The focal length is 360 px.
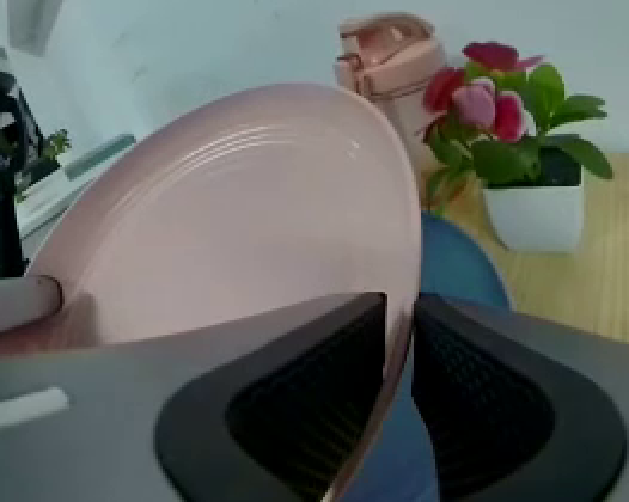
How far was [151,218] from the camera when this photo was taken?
21.3 centimetres

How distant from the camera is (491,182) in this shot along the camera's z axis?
20.6cm

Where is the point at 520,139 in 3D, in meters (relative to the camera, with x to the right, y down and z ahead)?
(0.113, -0.057, 0.171)

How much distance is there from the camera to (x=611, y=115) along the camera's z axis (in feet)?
0.753

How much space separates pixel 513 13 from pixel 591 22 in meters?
0.069

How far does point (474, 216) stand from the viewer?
29.5cm

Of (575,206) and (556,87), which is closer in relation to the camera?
(556,87)

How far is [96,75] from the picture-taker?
1.160 m

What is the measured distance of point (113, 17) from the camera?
2.568ft

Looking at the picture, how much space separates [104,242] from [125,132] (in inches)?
50.12

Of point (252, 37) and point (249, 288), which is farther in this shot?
point (252, 37)

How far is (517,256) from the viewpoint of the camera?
241 mm

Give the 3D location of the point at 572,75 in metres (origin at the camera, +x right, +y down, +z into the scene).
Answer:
(0.219, -0.138, 0.228)

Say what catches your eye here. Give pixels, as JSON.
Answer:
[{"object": "blue plate", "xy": [462, 271]}]

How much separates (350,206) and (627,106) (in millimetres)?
271

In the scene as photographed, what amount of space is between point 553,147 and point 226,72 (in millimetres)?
555

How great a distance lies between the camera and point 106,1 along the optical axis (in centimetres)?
75.6

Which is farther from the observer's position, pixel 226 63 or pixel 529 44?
pixel 226 63
